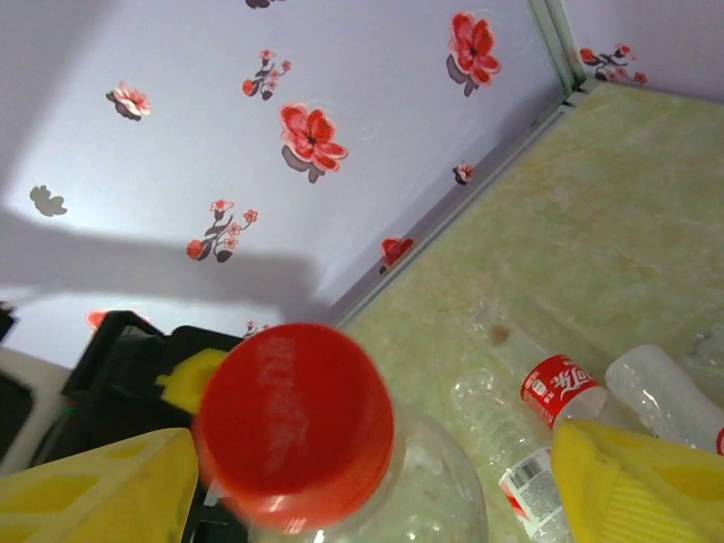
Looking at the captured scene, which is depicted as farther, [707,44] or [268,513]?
[707,44]

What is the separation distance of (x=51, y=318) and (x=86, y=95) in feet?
1.040

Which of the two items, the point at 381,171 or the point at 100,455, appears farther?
the point at 381,171

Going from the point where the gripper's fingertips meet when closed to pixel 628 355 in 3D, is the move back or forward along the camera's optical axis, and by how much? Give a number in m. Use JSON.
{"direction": "forward", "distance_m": 0.284}

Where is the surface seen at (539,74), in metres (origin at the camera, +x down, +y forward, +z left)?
(-0.322, 0.711, -0.283)

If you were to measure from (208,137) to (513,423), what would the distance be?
50.8 cm

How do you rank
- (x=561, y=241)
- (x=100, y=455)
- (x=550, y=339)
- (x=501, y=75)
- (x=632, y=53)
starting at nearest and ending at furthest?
(x=100, y=455) → (x=550, y=339) → (x=561, y=241) → (x=632, y=53) → (x=501, y=75)

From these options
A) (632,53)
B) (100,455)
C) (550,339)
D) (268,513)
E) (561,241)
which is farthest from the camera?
(632,53)

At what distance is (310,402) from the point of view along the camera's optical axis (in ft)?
0.207

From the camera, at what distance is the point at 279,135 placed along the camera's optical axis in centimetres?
60.9

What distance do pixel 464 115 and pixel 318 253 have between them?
0.322m

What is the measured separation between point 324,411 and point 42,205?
2.076 ft

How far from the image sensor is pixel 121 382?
0.142 meters

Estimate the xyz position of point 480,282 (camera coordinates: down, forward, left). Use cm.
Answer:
(1.3, 59.2, -15.5)

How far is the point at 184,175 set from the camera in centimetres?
59.0

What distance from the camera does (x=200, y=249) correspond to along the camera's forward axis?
0.648 meters

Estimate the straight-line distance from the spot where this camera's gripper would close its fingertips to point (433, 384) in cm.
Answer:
47.6

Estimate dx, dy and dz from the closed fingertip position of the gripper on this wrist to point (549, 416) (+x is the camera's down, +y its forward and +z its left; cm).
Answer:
(9.4, 30.1, -16.4)

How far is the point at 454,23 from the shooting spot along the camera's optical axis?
24.40 inches

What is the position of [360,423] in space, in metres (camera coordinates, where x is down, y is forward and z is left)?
(0.022, 0.065, 0.001)

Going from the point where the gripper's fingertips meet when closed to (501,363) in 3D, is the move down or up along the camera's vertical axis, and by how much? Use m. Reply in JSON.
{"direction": "down", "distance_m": 0.069}

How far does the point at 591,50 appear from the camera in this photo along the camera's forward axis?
0.654m

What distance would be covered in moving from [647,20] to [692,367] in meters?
0.439

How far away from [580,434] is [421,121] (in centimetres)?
65.3

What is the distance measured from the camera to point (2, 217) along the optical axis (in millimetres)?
535

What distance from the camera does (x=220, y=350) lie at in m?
0.147
